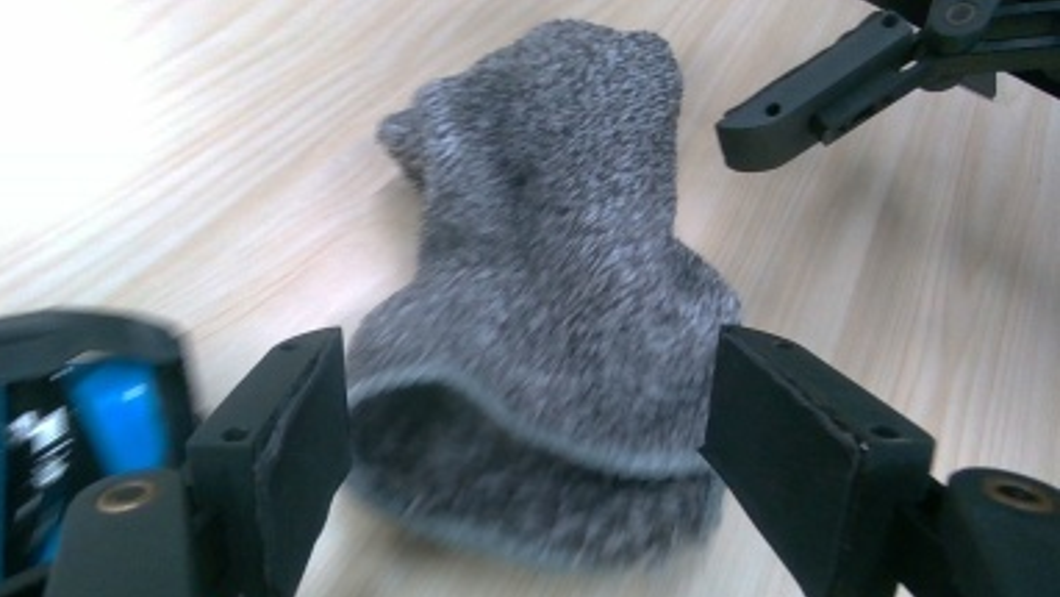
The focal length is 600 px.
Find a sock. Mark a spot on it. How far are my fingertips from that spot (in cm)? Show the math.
Where the fingertips would meet: at (523, 370), depth ≈ 11.4 cm
Sock: at (550, 290), depth ≈ 14.2 cm
Ahead = object depth - fingertip depth = 14.2 - 11.4 = 2.8 cm
Right of the fingertips ≈ 0.9 cm
Down from the fingertips ≈ -1.7 cm
Straight-line distance = sqrt(ahead^2 + right^2 + down^2) = sqrt(2.8^2 + 0.9^2 + (-1.7)^2) = 3.4 cm
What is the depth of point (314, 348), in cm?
9.0
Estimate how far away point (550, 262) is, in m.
0.146
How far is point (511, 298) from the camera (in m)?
0.144
